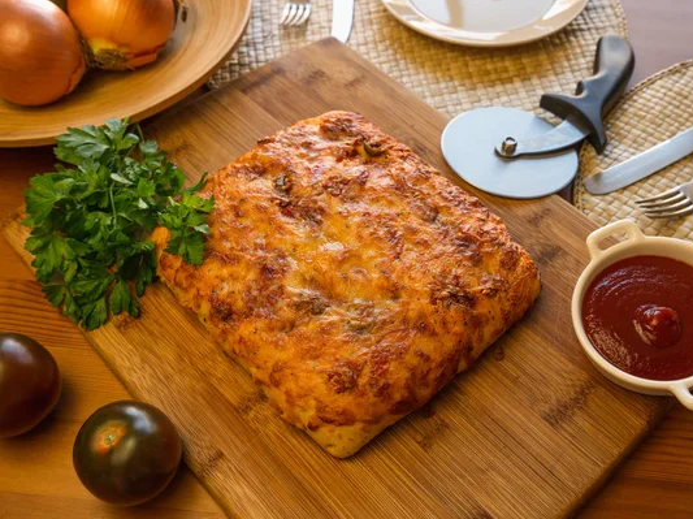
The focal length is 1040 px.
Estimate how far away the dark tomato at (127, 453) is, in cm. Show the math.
Opposite edges: (72, 453), (182, 453)
Real size across the view ≈ 5.9 cm
Size in pixels = 182 - 72 = 110 px
Distance = focal length * real size / size in pixels = 1040 * 5.9 / 110 = 55.8 cm
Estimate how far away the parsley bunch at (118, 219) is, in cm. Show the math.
Opposite edges: (106, 122), (105, 323)
Real size across the view ≈ 12.3 cm
Size in pixels = sqrt((106 - 105)^2 + (323 - 122)^2) = 201 px
Distance = focal length * real size / size in pixels = 1040 * 12.3 / 201 = 63.6 cm
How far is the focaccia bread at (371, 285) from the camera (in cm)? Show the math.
Opposite edges: (232, 160), (437, 393)
Real size across the view ≈ 18.4 cm
Size in pixels = sqrt((437 - 232)^2 + (393 - 160)^2) = 310 px
Distance = focal length * real size / size in pixels = 1040 * 18.4 / 310 = 61.7 cm
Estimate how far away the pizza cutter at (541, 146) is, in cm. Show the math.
Opposite edges: (445, 161), (634, 58)
Real size across the view ≈ 15.2 cm
Size in pixels = sqrt((634 - 445)^2 + (161 - 58)^2) = 215 px
Distance = focal length * real size / size in pixels = 1040 * 15.2 / 215 = 73.5 cm
